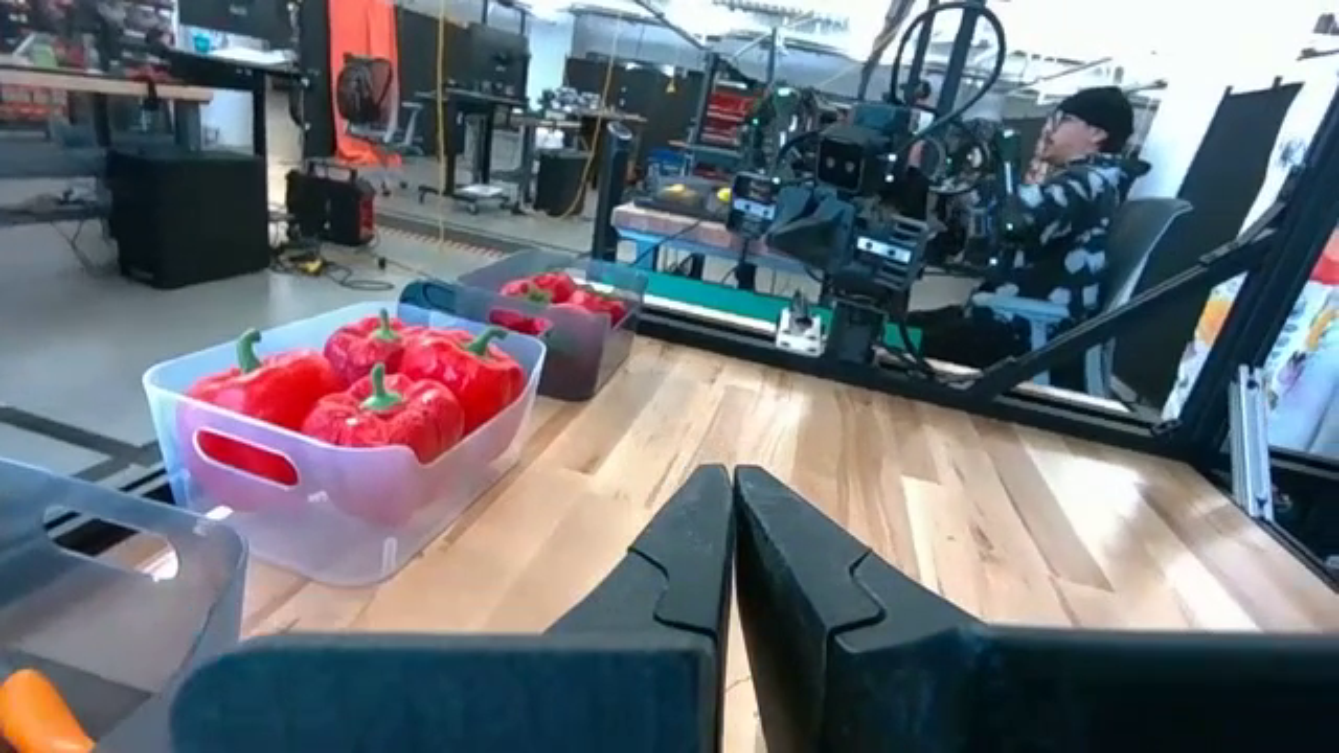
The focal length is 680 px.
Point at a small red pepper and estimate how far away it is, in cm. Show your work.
Location: (457, 358)
Endpoints: (431, 331), (509, 404)
Span in the image = sqrt((509 - 431)^2 + (404 - 331)^2) = 107 px
Actual span ≈ 6.7 cm
Depth = focal length * actual span / span in the image = 680 * 6.7 / 107 = 42.6 cm
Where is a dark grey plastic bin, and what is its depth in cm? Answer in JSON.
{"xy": [109, 626], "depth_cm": 27.8}
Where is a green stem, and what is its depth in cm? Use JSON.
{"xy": [383, 400], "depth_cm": 33.9}
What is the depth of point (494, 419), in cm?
40.2
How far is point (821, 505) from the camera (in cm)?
48.5
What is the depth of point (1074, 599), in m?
0.425
